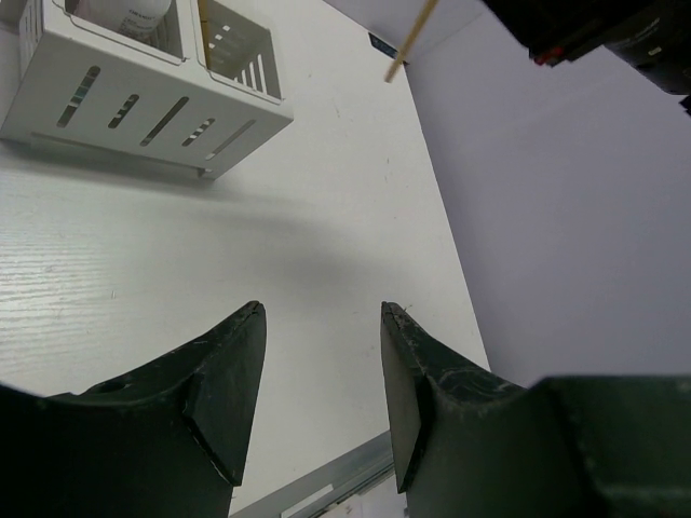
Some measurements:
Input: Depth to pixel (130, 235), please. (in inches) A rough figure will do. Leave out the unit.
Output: 15
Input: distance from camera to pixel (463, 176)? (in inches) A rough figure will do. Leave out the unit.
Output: 35
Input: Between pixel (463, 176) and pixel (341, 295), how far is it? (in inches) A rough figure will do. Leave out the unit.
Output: 19
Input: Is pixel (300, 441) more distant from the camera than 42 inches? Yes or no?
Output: No
